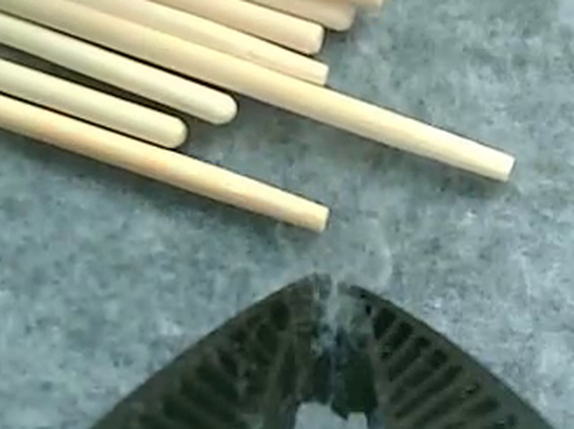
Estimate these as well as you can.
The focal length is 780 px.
Query: Distance from camera: which is greater, pixel <51, 326> or pixel <349, 391>?
(1) pixel <349, 391>
(2) pixel <51, 326>
Result: (2) pixel <51, 326>
Query: Would you say pixel <546, 28> sits under 190 mm away from the camera?
(1) Yes
(2) No
Result: (1) Yes
Query: Tell me if pixel <107, 374> is beyond 300 mm from the camera.
(1) Yes
(2) No
Result: (2) No
Query: Depth of pixel <143, 128> from the viewer?
(1) 202 mm
(2) 142 mm
Result: (2) 142 mm
Query: Need depth of pixel <332, 190> from the camera.
(1) 542 mm
(2) 72 mm
(3) 277 mm
(4) 141 mm
Result: (4) 141 mm
Query: distance from camera to pixel <278, 171>?
(1) 143 mm
(2) 222 mm
(3) 92 mm
Result: (1) 143 mm
